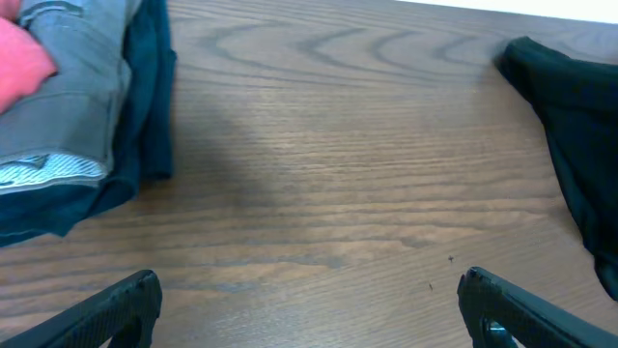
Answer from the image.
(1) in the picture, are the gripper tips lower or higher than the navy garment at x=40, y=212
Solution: lower
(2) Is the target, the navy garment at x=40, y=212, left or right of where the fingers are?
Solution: left
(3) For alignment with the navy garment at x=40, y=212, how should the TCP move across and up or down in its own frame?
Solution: 155 mm left / 26 mm down
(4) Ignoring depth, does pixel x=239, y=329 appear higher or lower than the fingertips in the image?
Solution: lower
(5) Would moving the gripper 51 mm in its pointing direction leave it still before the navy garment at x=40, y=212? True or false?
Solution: true
